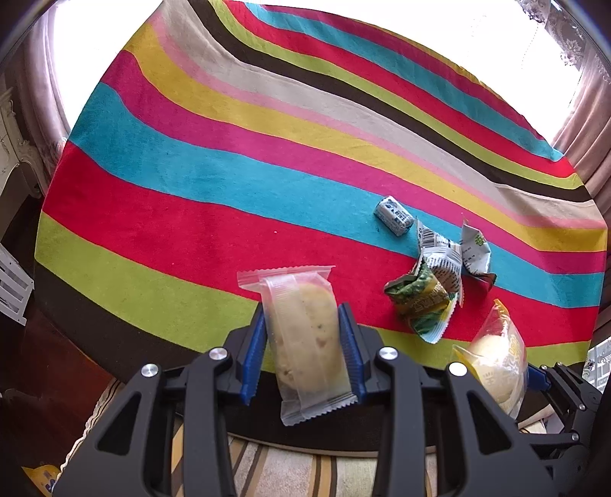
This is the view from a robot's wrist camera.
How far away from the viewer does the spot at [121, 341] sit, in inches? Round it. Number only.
4

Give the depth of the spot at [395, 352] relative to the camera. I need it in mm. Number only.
77

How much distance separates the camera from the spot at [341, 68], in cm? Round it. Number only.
31

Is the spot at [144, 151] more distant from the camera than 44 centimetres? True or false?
false

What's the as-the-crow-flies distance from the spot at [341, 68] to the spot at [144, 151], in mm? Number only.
333

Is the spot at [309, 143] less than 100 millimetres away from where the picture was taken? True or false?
false

